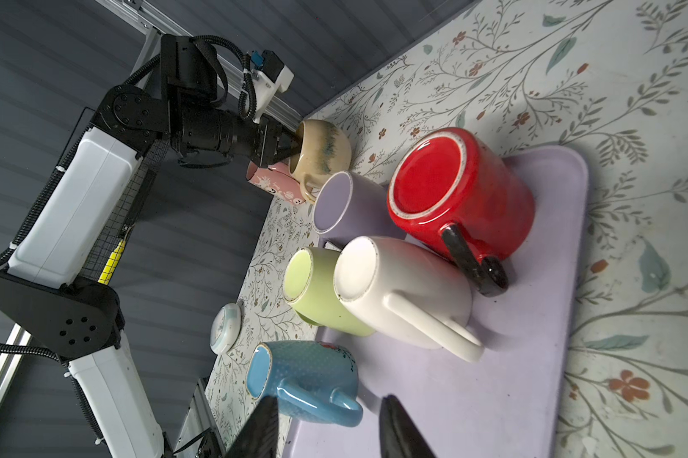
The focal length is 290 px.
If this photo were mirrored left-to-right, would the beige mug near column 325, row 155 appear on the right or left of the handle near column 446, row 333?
right

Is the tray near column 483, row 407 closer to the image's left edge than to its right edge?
no

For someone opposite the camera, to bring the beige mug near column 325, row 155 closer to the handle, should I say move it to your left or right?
left

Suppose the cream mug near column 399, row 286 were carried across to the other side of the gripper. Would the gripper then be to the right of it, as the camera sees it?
yes

